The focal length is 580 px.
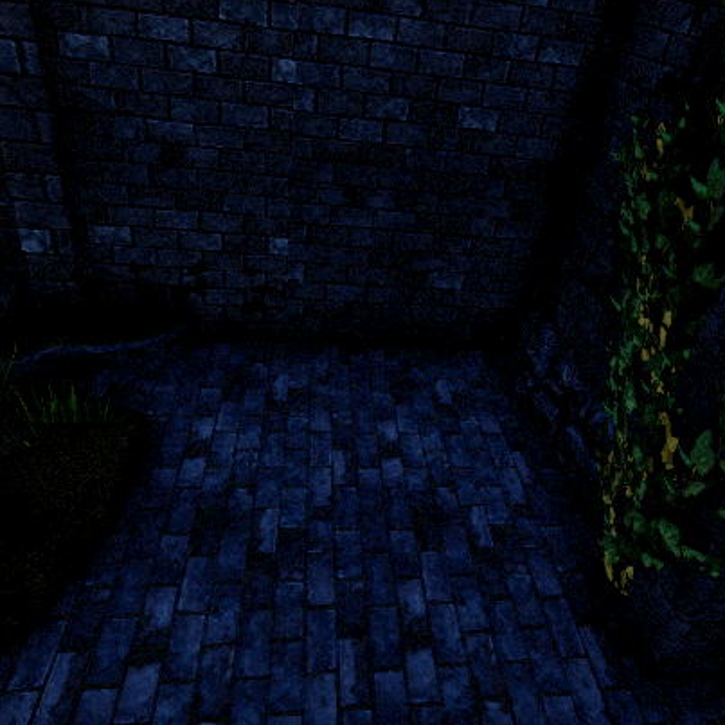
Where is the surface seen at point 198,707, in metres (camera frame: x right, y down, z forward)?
(-0.82, 1.75, 3.22)

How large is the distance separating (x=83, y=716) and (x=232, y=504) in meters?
1.41

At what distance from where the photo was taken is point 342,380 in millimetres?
5454

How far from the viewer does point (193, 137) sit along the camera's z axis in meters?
4.57

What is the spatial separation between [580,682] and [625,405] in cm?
161

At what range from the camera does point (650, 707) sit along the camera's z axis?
3358 millimetres

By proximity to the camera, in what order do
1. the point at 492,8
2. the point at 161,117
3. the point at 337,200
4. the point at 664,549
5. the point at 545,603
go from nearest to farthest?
the point at 664,549
the point at 545,603
the point at 492,8
the point at 161,117
the point at 337,200

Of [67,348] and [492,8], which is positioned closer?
[492,8]

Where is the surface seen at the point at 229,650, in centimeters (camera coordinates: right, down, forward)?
(-73, 158, 346)

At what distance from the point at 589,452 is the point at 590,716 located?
175cm

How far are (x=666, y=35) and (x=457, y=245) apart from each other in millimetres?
2346

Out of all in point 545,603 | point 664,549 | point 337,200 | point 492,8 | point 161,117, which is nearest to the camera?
point 664,549

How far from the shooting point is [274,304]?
5561 mm

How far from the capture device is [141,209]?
16.1ft

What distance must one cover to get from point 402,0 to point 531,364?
3312mm

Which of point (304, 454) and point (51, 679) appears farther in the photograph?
point (304, 454)

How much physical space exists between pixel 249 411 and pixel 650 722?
136 inches

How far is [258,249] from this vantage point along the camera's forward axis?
17.0 feet

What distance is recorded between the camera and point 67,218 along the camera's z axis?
4.86m

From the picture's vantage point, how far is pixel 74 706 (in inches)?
126

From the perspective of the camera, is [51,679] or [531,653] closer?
[51,679]

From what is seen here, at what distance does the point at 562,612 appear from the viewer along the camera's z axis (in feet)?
12.4

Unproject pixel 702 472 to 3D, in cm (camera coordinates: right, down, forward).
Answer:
(169, 53, 280)
